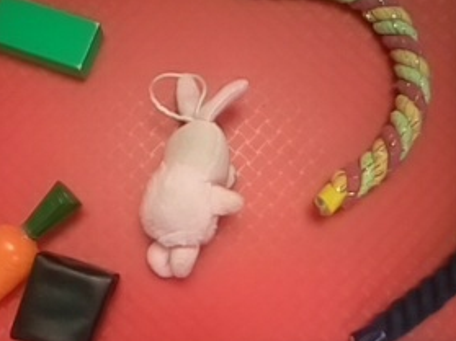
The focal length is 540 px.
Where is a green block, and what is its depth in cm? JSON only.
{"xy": [43, 36], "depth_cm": 28.4}
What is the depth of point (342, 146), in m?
0.29
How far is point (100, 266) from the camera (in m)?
0.28
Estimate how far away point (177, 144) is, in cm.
26.4
